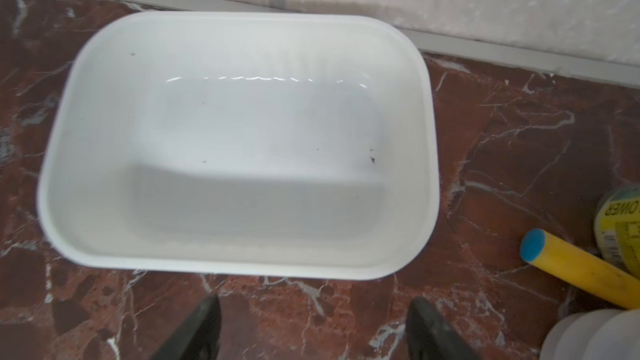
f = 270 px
* **jaw tips to the yellow stick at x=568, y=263 forward along the tool axis (mm):** 76
* **the yellow stick horizontal side vs hand:** right
